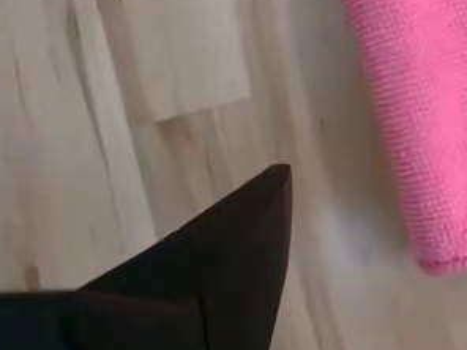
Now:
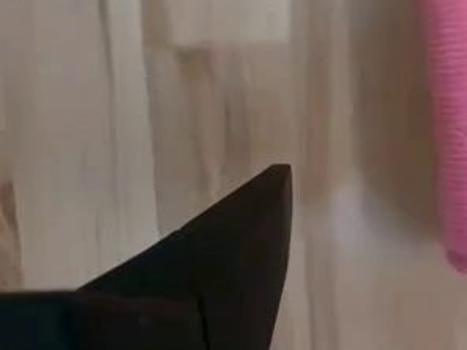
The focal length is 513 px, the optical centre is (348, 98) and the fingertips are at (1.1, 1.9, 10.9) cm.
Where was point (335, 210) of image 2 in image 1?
[317, 235]
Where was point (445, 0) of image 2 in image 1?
[374, 41]
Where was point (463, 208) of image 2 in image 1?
[420, 218]
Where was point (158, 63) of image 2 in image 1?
[143, 139]
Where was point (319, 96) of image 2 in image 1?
[286, 140]
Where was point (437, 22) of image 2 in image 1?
[371, 61]
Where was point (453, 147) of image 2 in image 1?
[402, 166]
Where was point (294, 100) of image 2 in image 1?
[265, 146]
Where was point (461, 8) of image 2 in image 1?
[389, 46]
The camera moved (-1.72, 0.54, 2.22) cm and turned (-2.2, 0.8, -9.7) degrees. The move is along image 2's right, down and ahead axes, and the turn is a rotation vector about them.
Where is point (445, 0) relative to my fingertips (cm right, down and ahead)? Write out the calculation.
Same point in image 1: (374, 41)
Lens distortion: small
Without the rotation = (374, 41) rotated by (2.2, -0.8, 9.7) degrees = (378, 26)
Disparity in x = 378 - 445 = -67 px
Pixels from centre = 378 - 348 = 30 px
Depth = (focal length × move right - pixels from centre × move ahead) / disparity = (513 × (-1.72) - 30 × 2.22) / (-67) = (-882.36 - 66.6) / (-67) = -948.96 / (-67) = 14.2 cm
Right of the camera = (x - centre x) × depth / focal length = (445 - 348) × 14.2 / 513 = 2.7 cm
Down from the camera = (y - centre y) × depth / focal length = (0 - 98) × 14.2 / 513 = -2.7 cm
Offset = (right, down, depth) - fingertips = (2.7, -2.7, 14.2) - (1.1, 1.9, 10.9) = (1.6, -4.6, 3.3) cm
Between the fingers? no
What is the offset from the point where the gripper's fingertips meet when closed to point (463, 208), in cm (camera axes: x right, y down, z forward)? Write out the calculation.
Same point in image 1: (420, 218)
Lens distortion: small
Without the rotation = (420, 218) rotated by (2.2, -0.8, 9.7) degrees = (393, 207)
Disparity in x = 393 - 463 = -70 px
Pixels from centre = 393 - 348 = 45 px
Depth = (focal length × move right - pixels from centre × move ahead) / disparity = (513 × (-1.72) - 45 × 2.22) / (-70) = (-882.36 - 99.9) / (-70) = -982.26 / (-70) = 14.0 cm
Right of the camera = (x - centre x) × depth / focal length = (463 - 348) × 14.0 / 513 = 3.1 cm
Down from the camera = (y - centre y) × depth / focal length = (208 - 98) × 14.0 / 513 = 3.0 cm
Offset = (right, down, depth) - fingertips = (3.1, 3.0, 14.0) - (1.1, 1.9, 10.9) = (2.0, 1.1, 3.1) cm
Between the fingers? no
